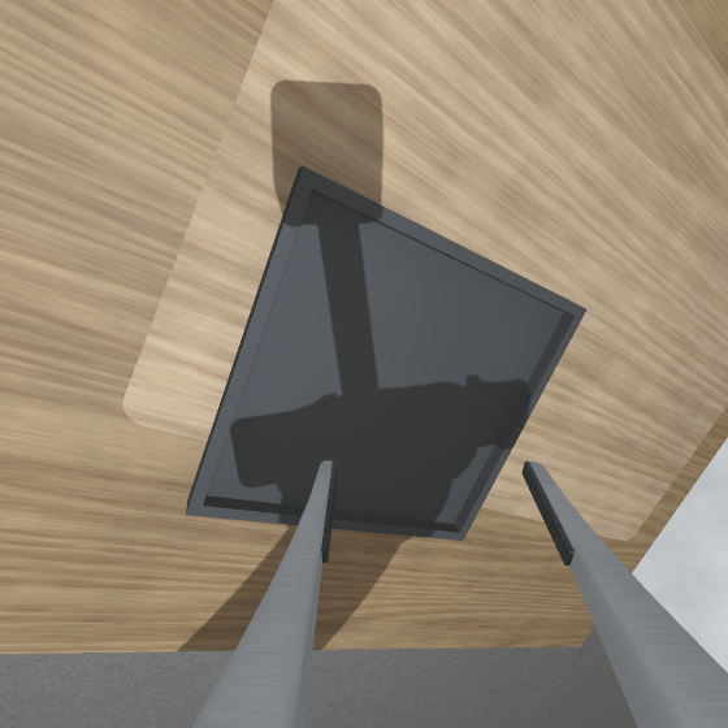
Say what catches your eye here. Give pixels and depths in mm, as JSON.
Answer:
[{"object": "tray", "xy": [377, 373], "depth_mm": 218}]

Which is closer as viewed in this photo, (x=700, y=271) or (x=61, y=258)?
(x=61, y=258)

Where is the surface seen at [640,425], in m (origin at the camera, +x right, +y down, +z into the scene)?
(0.225, 0.050, 0.318)

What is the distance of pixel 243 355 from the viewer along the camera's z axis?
0.597 ft

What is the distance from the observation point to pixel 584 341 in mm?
265

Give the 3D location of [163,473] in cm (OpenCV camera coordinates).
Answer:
(-10.5, 5.7, 20.3)

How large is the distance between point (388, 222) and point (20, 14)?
0.146 metres

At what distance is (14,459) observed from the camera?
7.02 inches

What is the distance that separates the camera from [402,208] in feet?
0.635

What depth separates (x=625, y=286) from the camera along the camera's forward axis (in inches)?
10.23

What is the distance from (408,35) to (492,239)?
0.101 metres

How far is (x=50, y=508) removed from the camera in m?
0.191

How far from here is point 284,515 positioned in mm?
221

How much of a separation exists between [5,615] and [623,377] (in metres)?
0.408

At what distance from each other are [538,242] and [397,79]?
4.55 inches

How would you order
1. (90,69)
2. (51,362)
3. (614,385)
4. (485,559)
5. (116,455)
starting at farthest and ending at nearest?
(485,559) > (614,385) > (116,455) > (51,362) > (90,69)

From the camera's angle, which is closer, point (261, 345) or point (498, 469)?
point (261, 345)

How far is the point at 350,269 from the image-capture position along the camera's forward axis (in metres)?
0.193
